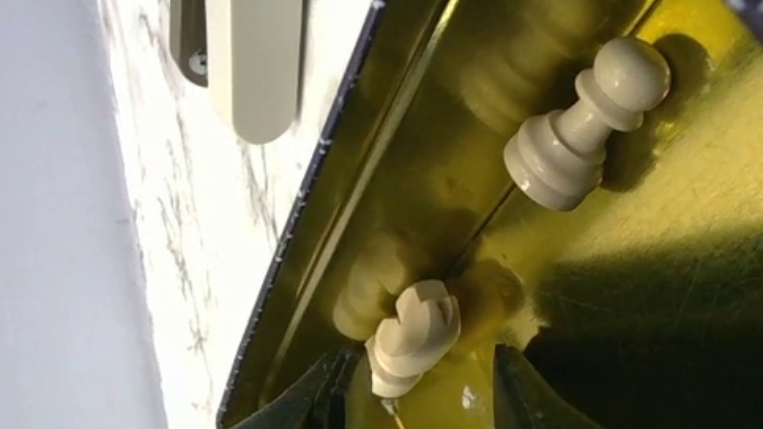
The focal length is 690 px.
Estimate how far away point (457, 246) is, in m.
0.152
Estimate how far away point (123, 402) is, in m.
0.535
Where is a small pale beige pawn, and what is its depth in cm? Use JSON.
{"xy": [555, 145], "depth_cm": 10.7}
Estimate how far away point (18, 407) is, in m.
0.485
